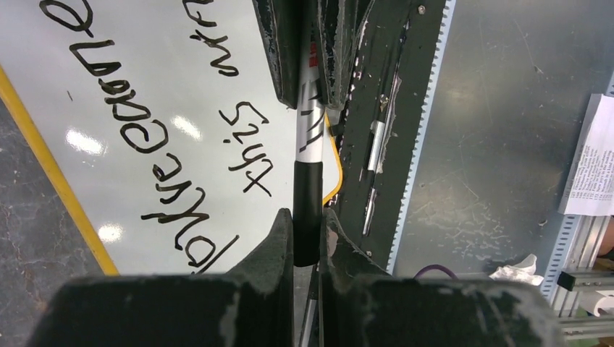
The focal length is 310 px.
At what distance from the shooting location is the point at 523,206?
1.777ft

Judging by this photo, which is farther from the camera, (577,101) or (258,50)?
(577,101)

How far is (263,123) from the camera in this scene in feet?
0.993

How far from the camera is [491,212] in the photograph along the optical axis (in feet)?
1.725

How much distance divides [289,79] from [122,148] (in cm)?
15.0

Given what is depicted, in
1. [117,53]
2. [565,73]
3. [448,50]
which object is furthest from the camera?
[565,73]

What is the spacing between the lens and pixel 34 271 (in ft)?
1.193

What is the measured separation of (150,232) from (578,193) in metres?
0.689

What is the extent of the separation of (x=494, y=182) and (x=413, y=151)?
168mm

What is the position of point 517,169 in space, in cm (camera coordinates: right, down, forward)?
(34.4, -0.8, 52.0)

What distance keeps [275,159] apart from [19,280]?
0.338 metres

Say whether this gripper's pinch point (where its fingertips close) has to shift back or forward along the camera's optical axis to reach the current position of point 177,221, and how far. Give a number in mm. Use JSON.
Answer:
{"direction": "forward", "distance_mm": 78}

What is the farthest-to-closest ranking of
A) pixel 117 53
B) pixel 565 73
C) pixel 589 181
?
1. pixel 589 181
2. pixel 565 73
3. pixel 117 53

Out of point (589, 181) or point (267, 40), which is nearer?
point (267, 40)

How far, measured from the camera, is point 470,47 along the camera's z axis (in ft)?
1.467

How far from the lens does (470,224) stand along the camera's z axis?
519mm

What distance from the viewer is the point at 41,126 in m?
0.168

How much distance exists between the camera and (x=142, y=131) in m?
0.211

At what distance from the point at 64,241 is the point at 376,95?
42.8cm

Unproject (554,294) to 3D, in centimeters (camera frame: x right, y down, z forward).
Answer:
(48.2, 23.9, 61.7)

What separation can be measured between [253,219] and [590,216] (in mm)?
665

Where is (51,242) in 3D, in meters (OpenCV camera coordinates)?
(-0.304, 0.079, 0.362)

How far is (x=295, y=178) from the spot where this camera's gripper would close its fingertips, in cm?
3.7

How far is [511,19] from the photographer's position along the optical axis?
17.89 inches

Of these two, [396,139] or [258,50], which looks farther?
[396,139]

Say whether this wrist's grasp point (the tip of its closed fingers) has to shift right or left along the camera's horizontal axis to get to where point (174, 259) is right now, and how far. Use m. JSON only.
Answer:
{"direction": "left", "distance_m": 0.096}

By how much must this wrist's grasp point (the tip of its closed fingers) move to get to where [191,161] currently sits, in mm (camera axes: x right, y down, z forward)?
(-90, -28, 90)
